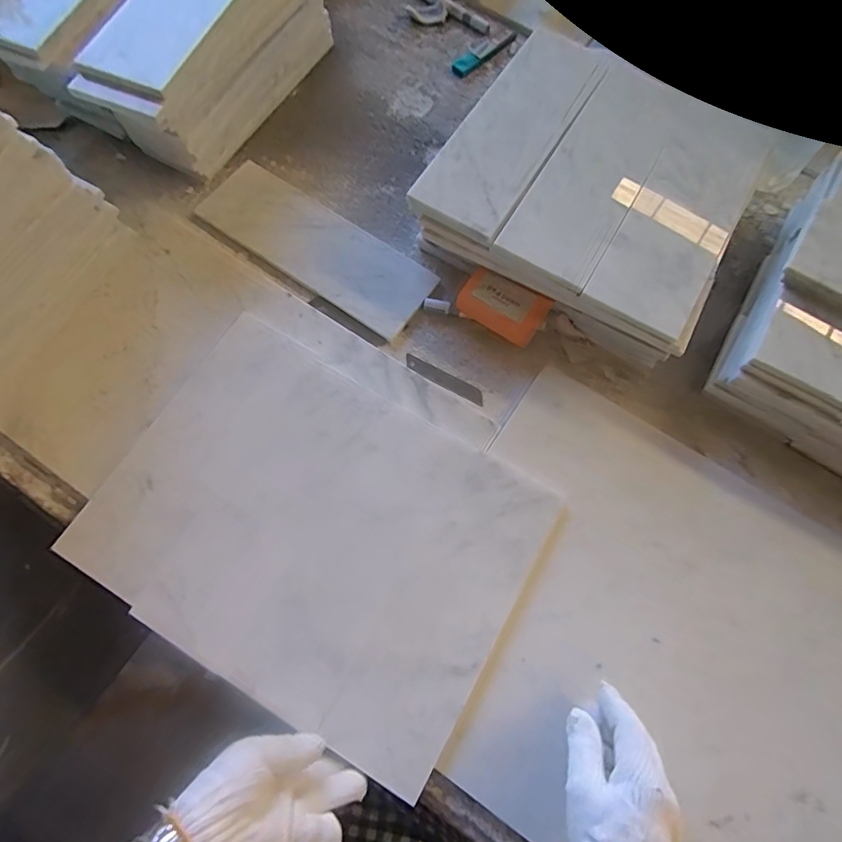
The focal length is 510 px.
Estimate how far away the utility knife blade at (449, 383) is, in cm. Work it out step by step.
Opposite edges: (406, 360), (483, 399)
True size across the view: about 9.7 cm
Apparent size = sqrt((483 - 406)^2 + (399 - 360)^2) = 86 px
Distance = focal length * true size / apparent size = 510 * 9.7 / 86 = 57.5 cm
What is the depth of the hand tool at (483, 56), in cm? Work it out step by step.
Opposite edges: (453, 74), (514, 32)
True size across the view: about 10.3 cm
Apparent size = sqrt((514 - 453)^2 + (74 - 32)^2) = 74 px
Distance = focal length * true size / apparent size = 510 * 10.3 / 74 = 71.0 cm
